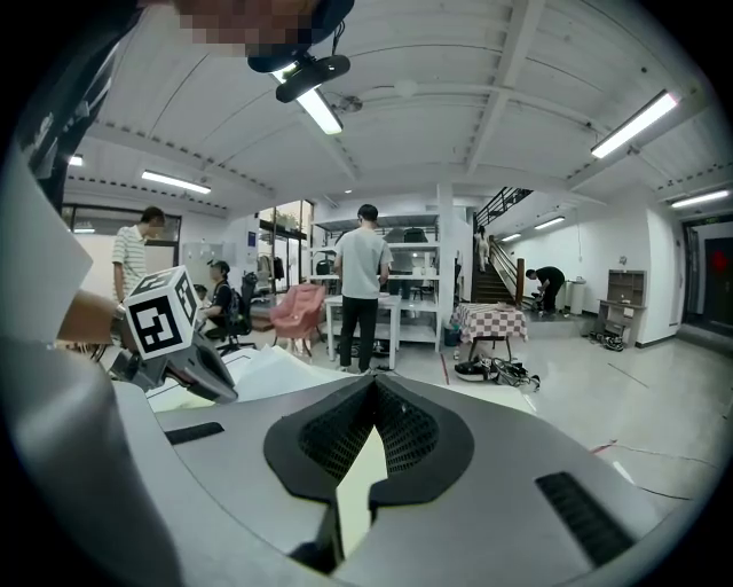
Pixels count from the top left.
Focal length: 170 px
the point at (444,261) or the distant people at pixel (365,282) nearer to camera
the distant people at pixel (365,282)

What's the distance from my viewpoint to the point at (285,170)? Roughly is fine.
2.4 m

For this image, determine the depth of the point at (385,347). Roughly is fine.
2.1 m

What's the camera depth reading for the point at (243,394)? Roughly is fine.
0.2 m

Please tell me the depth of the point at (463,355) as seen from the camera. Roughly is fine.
2.0 m

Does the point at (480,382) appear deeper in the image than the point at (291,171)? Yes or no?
no

